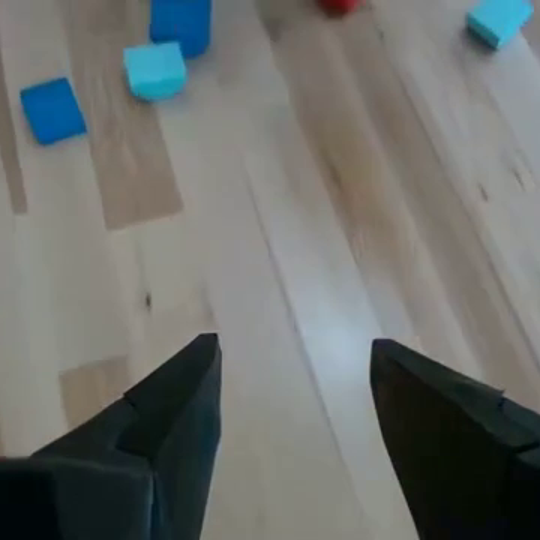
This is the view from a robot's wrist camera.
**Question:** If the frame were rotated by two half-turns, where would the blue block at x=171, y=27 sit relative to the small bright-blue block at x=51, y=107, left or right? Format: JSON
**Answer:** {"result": "right"}

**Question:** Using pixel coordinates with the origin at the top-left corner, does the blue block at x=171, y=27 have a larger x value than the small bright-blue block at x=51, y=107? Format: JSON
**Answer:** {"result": "yes"}

